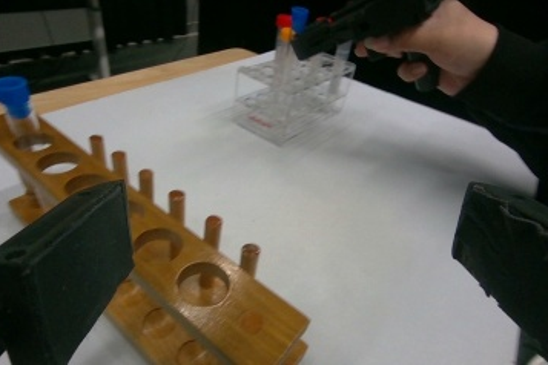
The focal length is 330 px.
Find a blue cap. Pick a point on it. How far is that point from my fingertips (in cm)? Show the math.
Where the fingertips would meet: pixel (289, 203), depth ≈ 11.4 cm
Blue cap: pixel (8, 86), depth ≈ 18.8 cm
Forward = object depth − fingertip depth = 18.8 − 11.4 = 7.4 cm
Right of the fingertips ≈ -15.3 cm
Down from the fingertips ≈ -6.1 cm
Distance = √(forward² + right² + down²) = √(7.4² + (-15.3)² + (-6.1)²) = 18.1 cm
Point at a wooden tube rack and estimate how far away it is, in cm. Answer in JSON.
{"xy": [197, 313], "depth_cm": 13.3}
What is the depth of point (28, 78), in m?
1.73
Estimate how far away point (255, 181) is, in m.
0.35
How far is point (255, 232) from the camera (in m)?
0.29
